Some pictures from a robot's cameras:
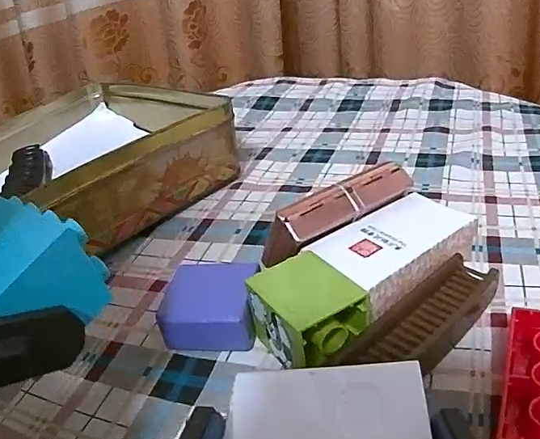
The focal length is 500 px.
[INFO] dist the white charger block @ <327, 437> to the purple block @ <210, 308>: 100 mm
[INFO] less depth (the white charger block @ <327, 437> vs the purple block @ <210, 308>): the white charger block
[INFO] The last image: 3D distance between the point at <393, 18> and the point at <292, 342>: 547 mm
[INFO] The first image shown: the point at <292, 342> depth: 170 mm
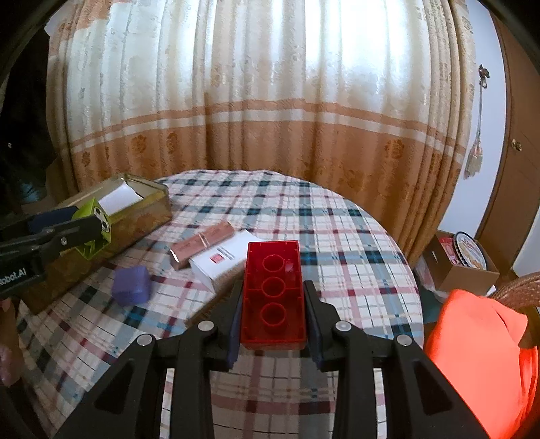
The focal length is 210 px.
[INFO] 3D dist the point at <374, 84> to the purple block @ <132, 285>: 757 mm
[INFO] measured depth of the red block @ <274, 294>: 108 mm
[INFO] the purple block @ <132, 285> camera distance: 164 mm
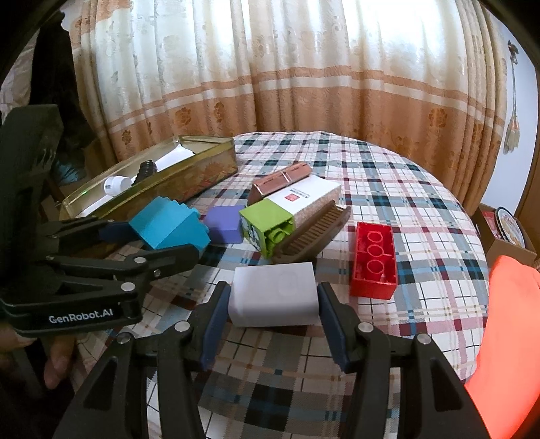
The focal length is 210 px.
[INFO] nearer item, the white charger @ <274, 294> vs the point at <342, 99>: the white charger @ <274, 294>
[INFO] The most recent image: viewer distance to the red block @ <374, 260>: 131 mm
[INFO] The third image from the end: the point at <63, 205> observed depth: 245 mm
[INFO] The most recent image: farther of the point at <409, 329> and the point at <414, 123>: the point at <414, 123>
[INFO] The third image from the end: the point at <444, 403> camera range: 160 mm
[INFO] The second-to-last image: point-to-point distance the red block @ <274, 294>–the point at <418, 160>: 685 mm
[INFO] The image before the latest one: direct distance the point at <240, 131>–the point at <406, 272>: 572 mm
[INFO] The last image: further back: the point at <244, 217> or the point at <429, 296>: the point at <244, 217>
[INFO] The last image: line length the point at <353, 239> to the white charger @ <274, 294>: 104 mm
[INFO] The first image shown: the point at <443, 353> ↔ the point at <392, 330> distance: 22 mm
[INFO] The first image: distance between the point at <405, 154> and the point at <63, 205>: 231 mm
